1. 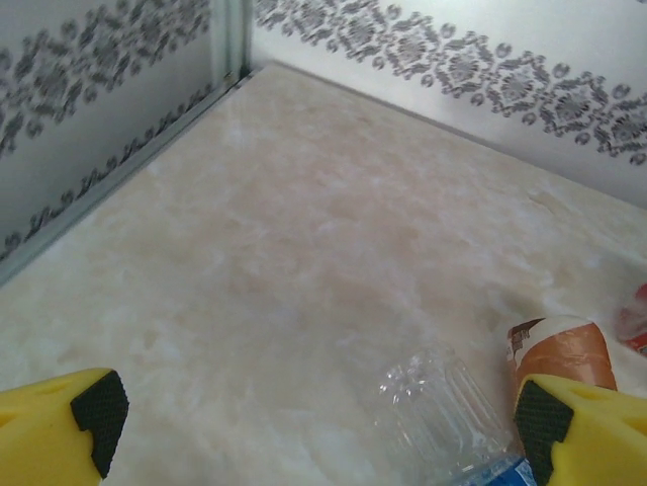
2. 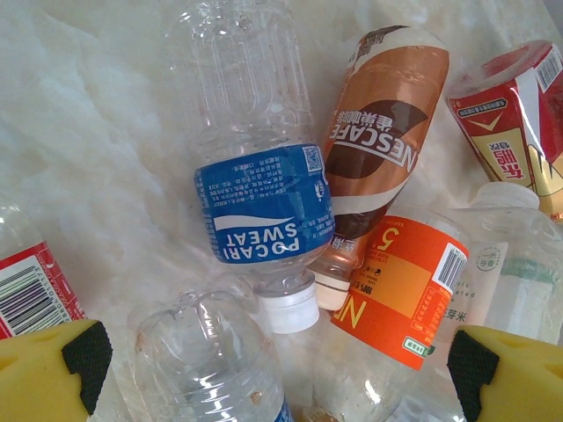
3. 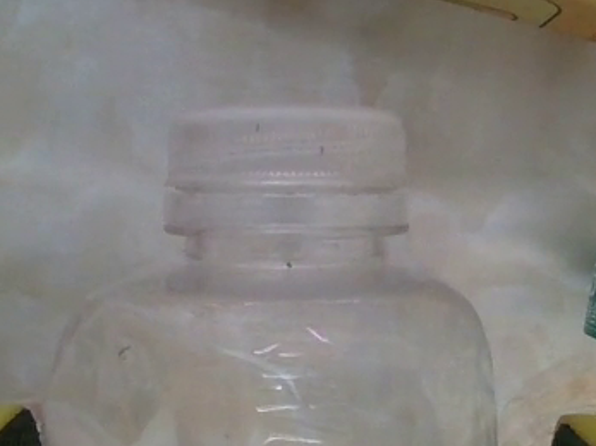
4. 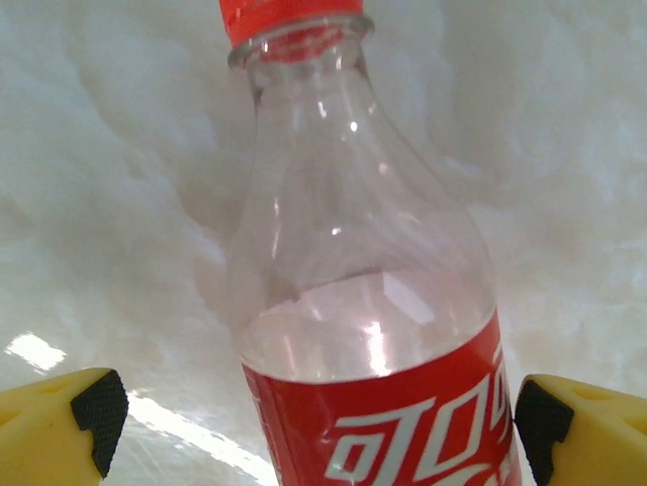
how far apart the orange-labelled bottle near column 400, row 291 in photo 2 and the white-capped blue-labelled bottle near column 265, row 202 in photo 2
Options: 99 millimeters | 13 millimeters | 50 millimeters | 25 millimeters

99 millimeters

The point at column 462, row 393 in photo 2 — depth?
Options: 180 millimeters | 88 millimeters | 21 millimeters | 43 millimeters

88 millimeters

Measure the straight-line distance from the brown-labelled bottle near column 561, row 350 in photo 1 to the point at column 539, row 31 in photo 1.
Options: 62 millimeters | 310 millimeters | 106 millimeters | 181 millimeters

310 millimeters

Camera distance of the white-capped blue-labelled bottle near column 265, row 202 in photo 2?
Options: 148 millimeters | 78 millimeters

148 millimeters

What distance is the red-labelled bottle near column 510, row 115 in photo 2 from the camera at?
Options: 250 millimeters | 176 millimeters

250 millimeters

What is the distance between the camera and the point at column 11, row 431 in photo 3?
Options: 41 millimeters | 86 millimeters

86 millimeters

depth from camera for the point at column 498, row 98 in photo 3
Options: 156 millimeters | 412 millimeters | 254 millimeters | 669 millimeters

156 millimeters

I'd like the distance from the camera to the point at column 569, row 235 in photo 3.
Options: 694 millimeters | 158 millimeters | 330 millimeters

158 millimeters

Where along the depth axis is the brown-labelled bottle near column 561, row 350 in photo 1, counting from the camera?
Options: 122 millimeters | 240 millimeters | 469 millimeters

240 millimeters

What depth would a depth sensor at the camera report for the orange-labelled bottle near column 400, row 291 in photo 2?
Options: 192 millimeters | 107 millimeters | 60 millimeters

192 millimeters

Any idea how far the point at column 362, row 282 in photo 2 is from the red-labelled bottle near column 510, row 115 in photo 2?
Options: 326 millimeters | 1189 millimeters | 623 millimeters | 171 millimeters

171 millimeters

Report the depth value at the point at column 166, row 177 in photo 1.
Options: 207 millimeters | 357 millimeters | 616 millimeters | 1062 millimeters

357 millimeters

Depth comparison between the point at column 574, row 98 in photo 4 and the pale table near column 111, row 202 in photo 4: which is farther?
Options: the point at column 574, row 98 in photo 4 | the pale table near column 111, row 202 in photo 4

the point at column 574, row 98 in photo 4

